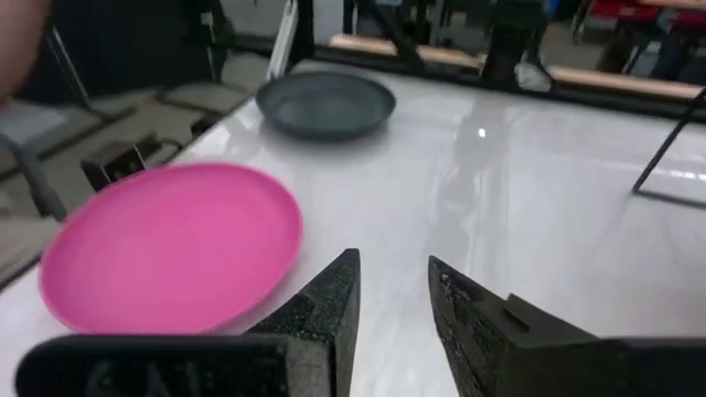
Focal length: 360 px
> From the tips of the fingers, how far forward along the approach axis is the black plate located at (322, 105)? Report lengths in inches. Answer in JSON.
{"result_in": 17}
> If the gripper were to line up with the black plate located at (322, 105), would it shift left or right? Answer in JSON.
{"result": "left"}
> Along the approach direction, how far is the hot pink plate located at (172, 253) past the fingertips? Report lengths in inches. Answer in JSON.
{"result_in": 7}
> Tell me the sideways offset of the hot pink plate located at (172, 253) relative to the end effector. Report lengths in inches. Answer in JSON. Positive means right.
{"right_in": -7}
